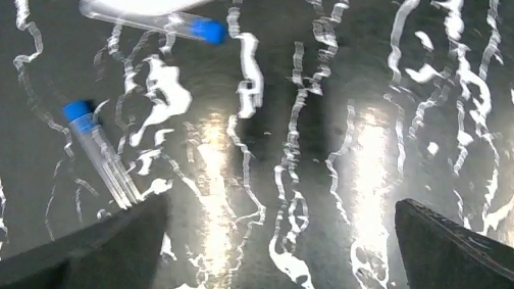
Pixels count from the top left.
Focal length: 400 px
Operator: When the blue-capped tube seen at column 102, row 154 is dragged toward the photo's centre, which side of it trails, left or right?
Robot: left
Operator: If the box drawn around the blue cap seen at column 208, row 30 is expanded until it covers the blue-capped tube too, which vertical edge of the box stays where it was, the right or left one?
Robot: right
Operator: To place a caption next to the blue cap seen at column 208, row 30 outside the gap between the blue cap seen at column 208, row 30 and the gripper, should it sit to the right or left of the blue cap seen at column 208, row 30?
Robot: left
